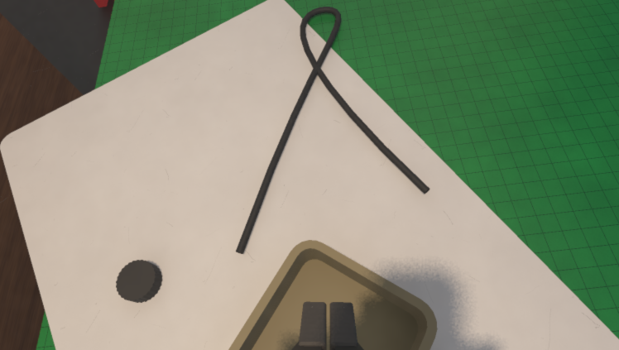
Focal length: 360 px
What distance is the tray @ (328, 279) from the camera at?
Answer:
Roughly 29.1 cm
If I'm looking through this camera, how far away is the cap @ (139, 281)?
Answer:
Roughly 29.4 cm
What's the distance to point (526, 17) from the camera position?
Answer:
Roughly 40.2 cm
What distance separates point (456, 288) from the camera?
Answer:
Roughly 28.2 cm
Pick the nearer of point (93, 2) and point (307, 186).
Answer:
Point (307, 186)
